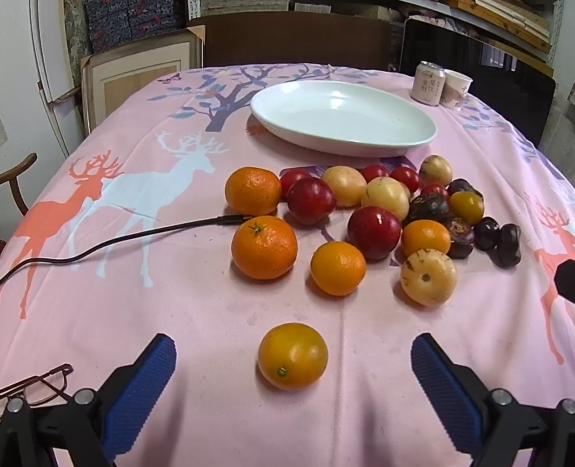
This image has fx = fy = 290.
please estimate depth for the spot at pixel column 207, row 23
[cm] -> 97.3 centimetres
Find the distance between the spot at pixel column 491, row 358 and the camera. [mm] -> 150 millimetres
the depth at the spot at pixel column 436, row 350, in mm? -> 88 millimetres
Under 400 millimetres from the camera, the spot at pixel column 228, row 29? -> no
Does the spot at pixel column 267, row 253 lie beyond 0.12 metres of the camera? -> yes
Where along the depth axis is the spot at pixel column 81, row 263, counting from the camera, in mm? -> 202 millimetres
